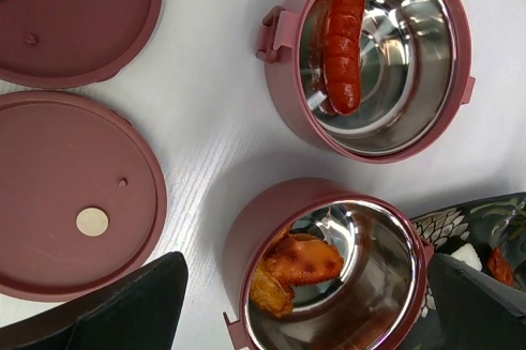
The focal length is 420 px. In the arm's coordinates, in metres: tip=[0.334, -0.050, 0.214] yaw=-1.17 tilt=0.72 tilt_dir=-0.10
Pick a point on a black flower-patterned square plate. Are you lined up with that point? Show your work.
Black flower-patterned square plate: pixel (496, 221)
Spot straight below the gripper: (212, 176)
Gap right in the picture ≈ 0.287 m
Gap up in the picture ≈ -0.059 m
Picture right, in the arm's axes = (cos(yaw), sin(yaw)) = (cos(-1.17), sin(-1.17)) = (0.390, -0.921)
Picture up, in the arm's axes = (-sin(yaw), cos(yaw)) = (0.921, 0.390)
Move = gap right × picture right + gap up × picture up = 0.287 × (0.390, -0.921) + (-0.059) × (0.921, 0.390) = (0.058, -0.287) m
Target = tip + move = (0.334, -0.050) + (0.058, -0.287) = (0.392, -0.337) m
Distance to move = √(0.058² + (-0.287)²) = 0.293 m
Lined up (within 0.02 m)? 0.293 ≥ 0.02, so no
